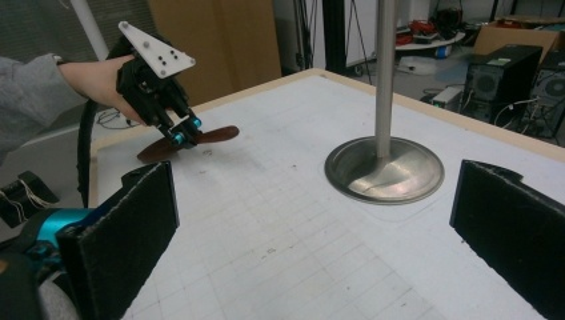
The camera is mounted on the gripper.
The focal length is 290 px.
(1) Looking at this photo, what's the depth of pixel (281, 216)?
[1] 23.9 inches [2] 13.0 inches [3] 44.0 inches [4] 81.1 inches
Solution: 2
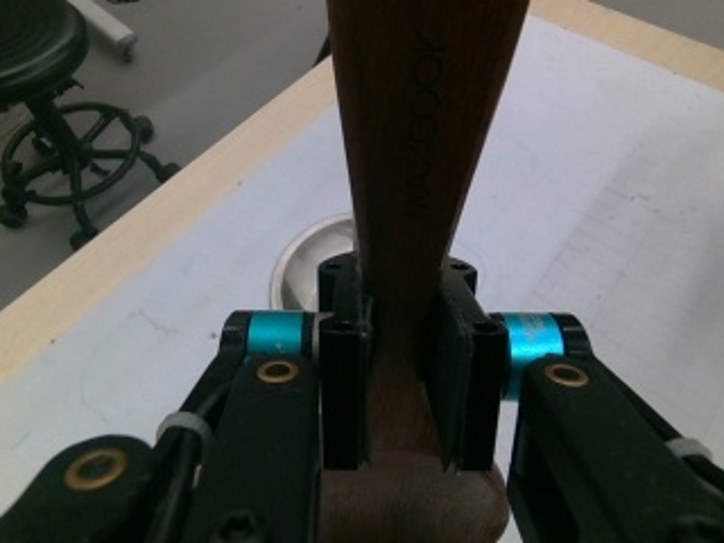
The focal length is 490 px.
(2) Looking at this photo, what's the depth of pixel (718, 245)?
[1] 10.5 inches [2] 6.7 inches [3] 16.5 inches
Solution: 3
